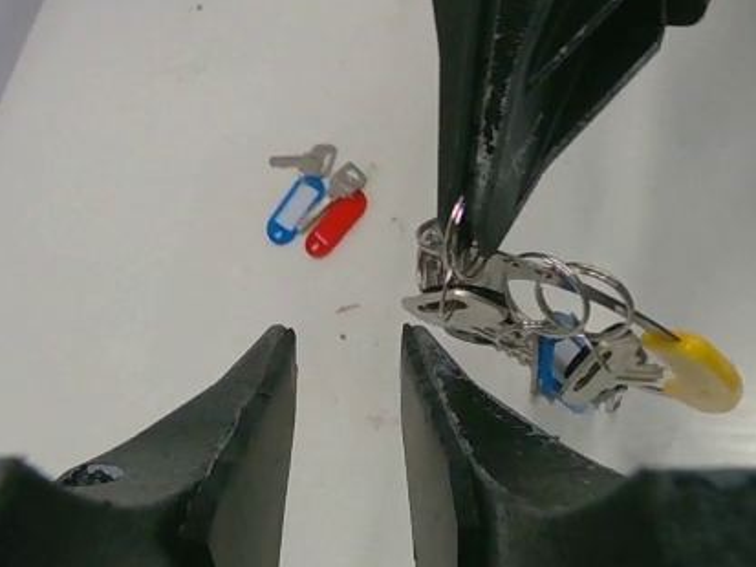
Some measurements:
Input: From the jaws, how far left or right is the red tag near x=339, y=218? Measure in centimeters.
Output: left by 0.9
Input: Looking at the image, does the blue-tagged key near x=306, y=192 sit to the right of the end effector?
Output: no
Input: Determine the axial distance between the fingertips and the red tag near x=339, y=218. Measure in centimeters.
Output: 20.8
